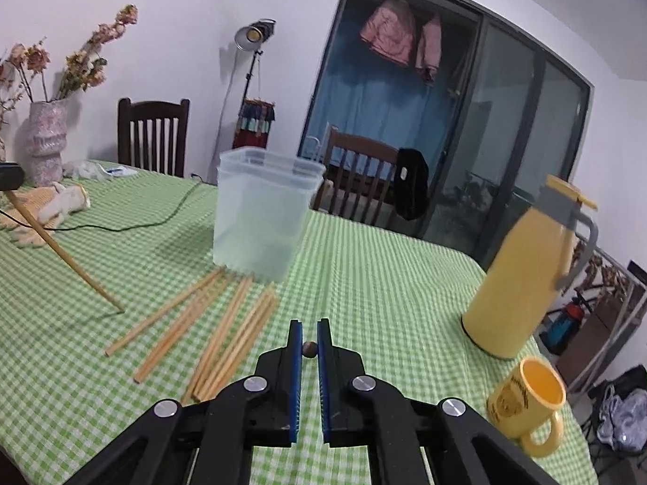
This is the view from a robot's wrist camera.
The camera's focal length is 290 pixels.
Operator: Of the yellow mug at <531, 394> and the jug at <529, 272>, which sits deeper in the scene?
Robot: jug
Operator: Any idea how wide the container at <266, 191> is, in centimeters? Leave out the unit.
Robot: 13.2
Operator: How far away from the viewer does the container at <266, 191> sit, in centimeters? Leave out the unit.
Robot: 38.6
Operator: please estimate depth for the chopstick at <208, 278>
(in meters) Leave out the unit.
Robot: 0.414
